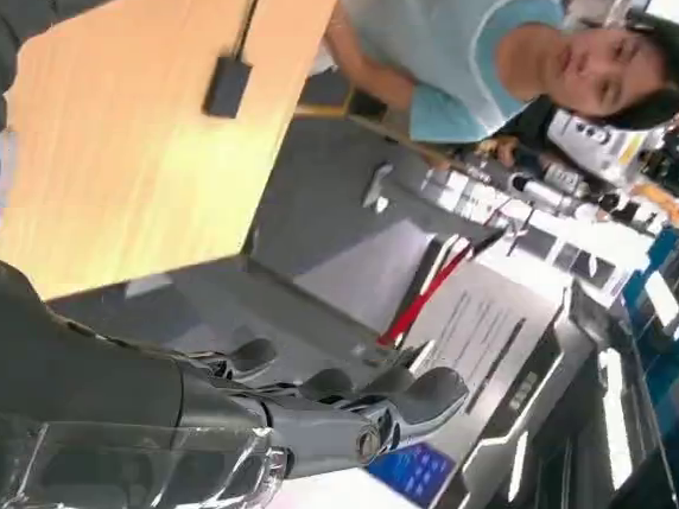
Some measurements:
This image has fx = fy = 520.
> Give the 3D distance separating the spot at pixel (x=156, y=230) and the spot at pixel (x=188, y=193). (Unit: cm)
Close to 5.9 cm.
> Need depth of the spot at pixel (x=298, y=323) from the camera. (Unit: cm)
Approximately 156.5 cm.
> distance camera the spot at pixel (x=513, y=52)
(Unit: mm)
It's about 882 mm away.
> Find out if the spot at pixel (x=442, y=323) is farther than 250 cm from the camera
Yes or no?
yes
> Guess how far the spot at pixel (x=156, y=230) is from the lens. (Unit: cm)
The depth is 60.8 cm.
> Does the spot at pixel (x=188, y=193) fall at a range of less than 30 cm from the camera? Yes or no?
no
